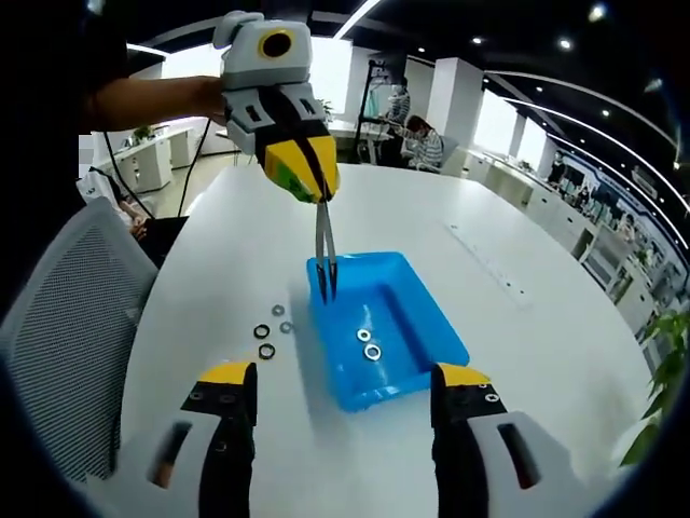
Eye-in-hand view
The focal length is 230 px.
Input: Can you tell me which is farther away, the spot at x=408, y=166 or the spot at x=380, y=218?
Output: the spot at x=408, y=166
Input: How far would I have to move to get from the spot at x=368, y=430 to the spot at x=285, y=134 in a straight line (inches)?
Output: 10 inches
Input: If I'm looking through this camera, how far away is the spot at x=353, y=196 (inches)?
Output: 22 inches
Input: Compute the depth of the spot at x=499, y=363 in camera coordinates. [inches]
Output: 9 inches
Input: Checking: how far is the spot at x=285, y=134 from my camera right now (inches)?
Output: 5 inches
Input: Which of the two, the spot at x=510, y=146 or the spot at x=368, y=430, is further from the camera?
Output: the spot at x=510, y=146
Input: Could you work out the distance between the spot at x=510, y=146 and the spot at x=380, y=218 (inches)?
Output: 230 inches
